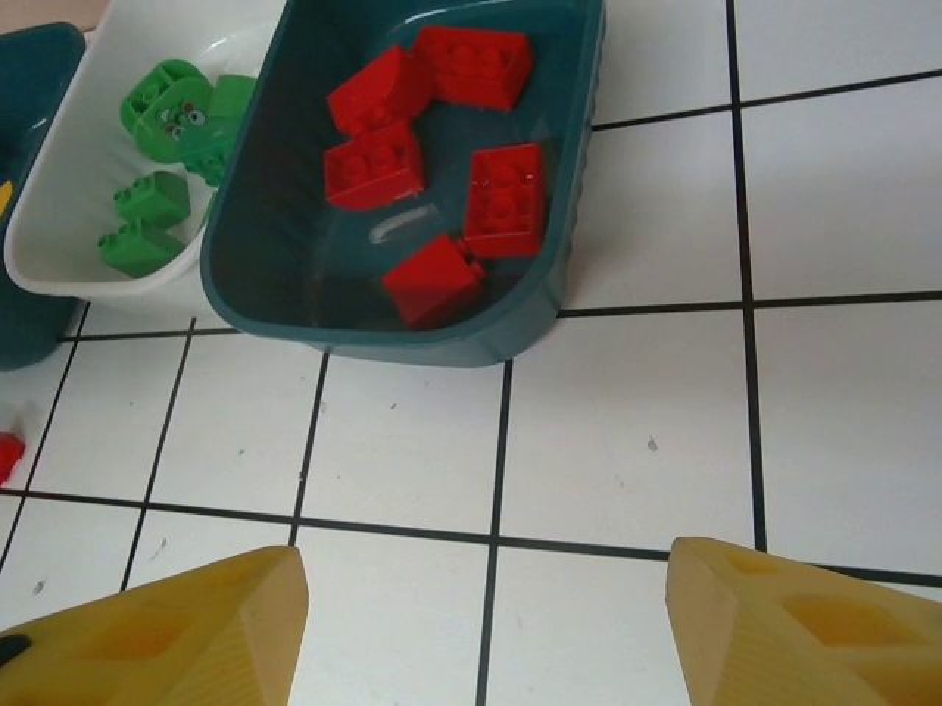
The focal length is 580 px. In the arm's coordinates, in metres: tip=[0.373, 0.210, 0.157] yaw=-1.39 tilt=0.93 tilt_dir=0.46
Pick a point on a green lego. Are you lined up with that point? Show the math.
Green lego: at (155, 199)
Going straight down, the gripper lands at: (617, 596)
Error right in the image ≈ -0.246 m
Error up in the image ≈ 0.229 m
Image right, in the arm's axes = (cos(yaw), sin(yaw)) = (cos(-1.39), sin(-1.39)) = (0.180, -0.984)
Image up, in the arm's axes = (-sin(yaw), cos(yaw)) = (0.984, 0.180)
Move = error right × image right + error up × image up = -0.246 × (0.180, -0.984) + 0.229 × (0.984, 0.180) = (0.181, 0.283) m
New position = tip + move = (0.373, 0.210) + (0.181, 0.283) = (0.554, 0.493) m
Length of the move = √(0.181² + 0.283²) = 0.336 m
Lined up (within 0.02 m)? 0.336 ≥ 0.02, so no
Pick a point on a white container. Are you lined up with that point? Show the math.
White container: at (86, 161)
Going straight down, the gripper lands at: (617, 596)
Error right in the image ≈ -0.290 m
Error up in the image ≈ 0.258 m
Image right, in the arm's axes = (cos(yaw), sin(yaw)) = (cos(-1.39), sin(-1.39)) = (0.180, -0.984)
Image up, in the arm's axes = (-sin(yaw), cos(yaw)) = (0.984, 0.180)
Move = error right × image right + error up × image up = -0.290 × (0.180, -0.984) + 0.258 × (0.984, 0.180) = (0.202, 0.332) m
New position = tip + move = (0.373, 0.210) + (0.202, 0.332) = (0.575, 0.542) m
Length of the move = √(0.202² + 0.332²) = 0.389 m
Lined up (within 0.02 m)? 0.389 ≥ 0.02, so no
